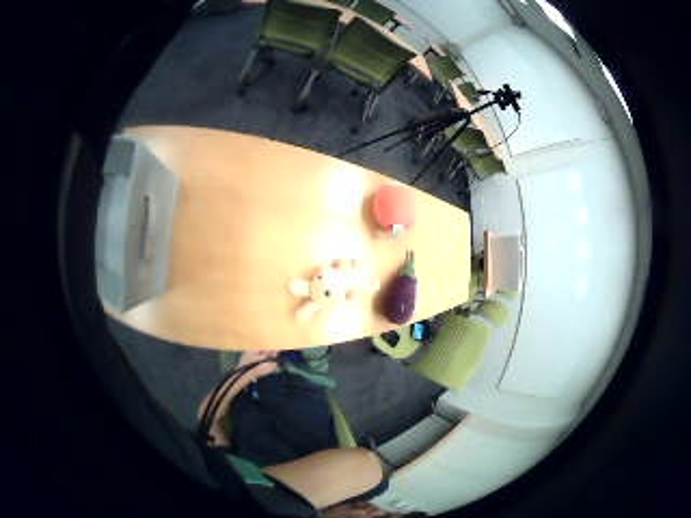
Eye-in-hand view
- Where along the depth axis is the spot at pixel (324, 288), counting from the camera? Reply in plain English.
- The spot at pixel (324, 288) appears at a camera distance of 288 mm.
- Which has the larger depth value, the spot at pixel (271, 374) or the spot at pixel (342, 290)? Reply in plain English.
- Comparing how far the spot at pixel (271, 374) and the spot at pixel (342, 290) are from the camera, the farther is the spot at pixel (271, 374).
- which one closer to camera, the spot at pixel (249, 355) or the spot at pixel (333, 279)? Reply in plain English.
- Between the spot at pixel (333, 279) and the spot at pixel (249, 355), the nearer to the camera turns out to be the spot at pixel (333, 279).
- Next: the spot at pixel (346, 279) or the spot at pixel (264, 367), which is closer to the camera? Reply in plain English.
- Checking the spot at pixel (346, 279) against the spot at pixel (264, 367), the one with less depth is the spot at pixel (346, 279).
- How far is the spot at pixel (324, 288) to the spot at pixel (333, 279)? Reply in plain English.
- The estimated distance from the spot at pixel (333, 279) to the spot at pixel (324, 288) is 22 mm.
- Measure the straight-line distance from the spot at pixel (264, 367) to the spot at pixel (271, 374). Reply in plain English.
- distance from the spot at pixel (264, 367) to the spot at pixel (271, 374) is roughly 29 mm
